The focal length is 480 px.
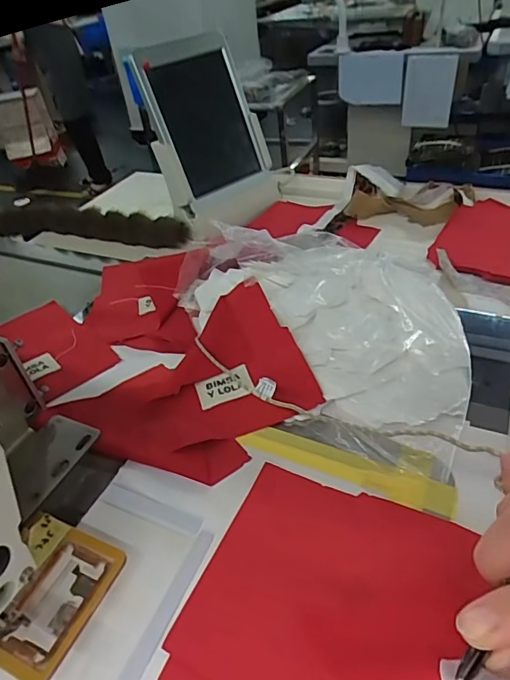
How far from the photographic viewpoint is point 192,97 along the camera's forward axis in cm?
61.4

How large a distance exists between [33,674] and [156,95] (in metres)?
0.591

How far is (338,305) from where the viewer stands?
479 mm

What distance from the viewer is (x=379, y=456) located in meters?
0.367

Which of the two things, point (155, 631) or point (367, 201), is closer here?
point (155, 631)

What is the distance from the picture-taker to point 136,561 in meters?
0.326

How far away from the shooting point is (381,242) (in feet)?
2.128

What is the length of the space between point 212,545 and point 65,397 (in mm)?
204

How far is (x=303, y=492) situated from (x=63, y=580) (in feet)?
0.566

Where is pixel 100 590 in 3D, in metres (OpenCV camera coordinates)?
(-0.094, 0.152, 0.293)

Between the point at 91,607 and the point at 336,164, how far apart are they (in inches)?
108.04

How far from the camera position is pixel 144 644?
287 millimetres

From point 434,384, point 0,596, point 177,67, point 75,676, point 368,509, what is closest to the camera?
point 0,596

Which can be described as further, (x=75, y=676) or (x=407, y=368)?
(x=407, y=368)

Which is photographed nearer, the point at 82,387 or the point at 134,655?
the point at 134,655

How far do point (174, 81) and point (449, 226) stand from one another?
0.404 m

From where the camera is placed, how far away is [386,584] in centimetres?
28.5

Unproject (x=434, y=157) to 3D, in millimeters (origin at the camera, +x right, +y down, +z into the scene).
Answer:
(817, -832, 2200)

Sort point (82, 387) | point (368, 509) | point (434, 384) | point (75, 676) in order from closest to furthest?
point (75, 676)
point (368, 509)
point (434, 384)
point (82, 387)

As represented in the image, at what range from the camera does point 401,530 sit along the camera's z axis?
0.315m

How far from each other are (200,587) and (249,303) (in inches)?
10.27

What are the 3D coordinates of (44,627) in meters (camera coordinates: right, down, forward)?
(-0.131, 0.179, 0.300)

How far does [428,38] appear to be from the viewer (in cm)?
242.3
